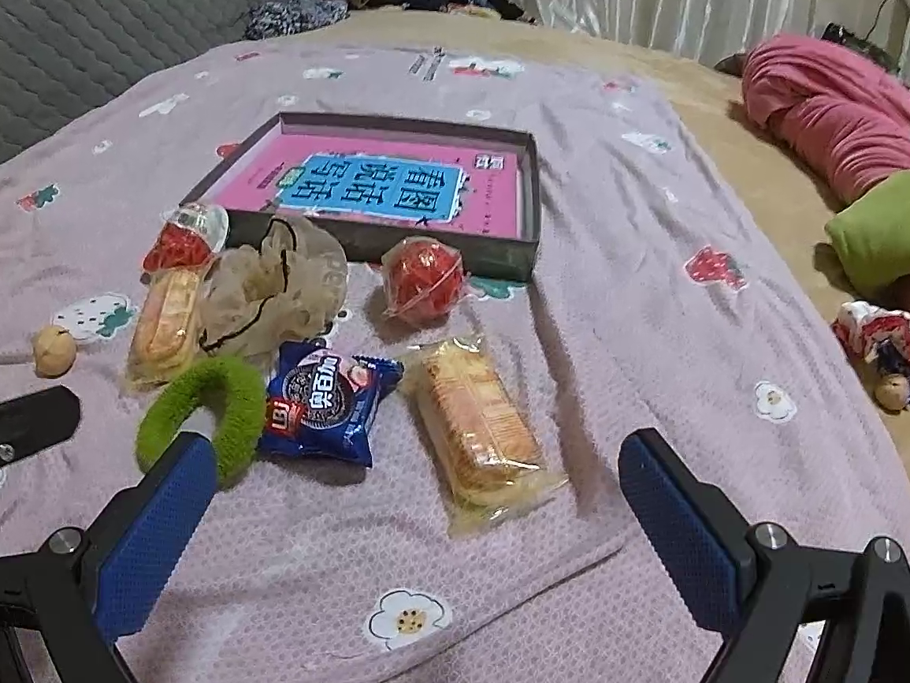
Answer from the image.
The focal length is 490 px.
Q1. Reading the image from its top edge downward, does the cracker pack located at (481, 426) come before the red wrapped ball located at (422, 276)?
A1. no

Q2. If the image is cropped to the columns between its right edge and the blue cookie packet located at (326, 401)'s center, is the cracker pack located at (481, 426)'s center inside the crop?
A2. yes

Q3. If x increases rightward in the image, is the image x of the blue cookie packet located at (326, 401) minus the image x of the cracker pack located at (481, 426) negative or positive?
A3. negative

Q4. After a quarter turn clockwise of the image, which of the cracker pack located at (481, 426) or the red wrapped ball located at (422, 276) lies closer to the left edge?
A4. the cracker pack

